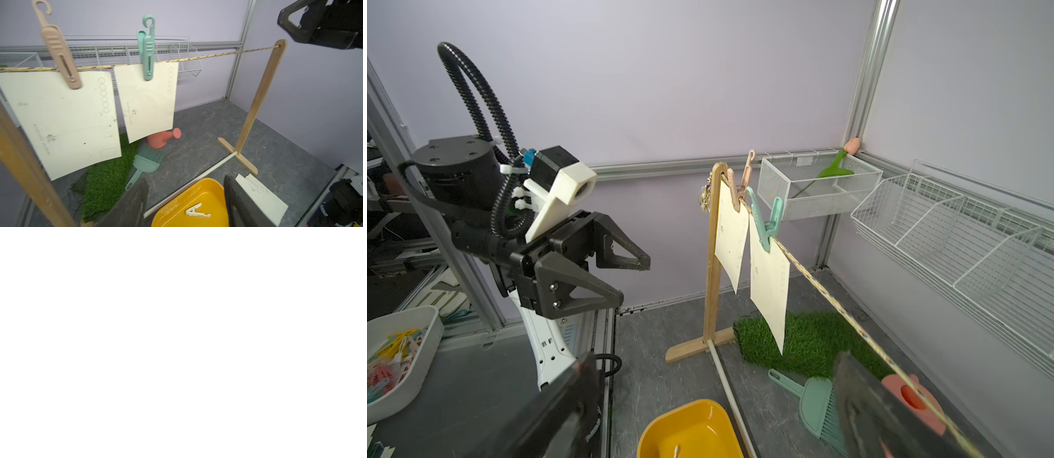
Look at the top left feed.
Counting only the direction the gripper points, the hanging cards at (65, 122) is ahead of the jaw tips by 0.088 m.
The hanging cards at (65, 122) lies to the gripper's left.
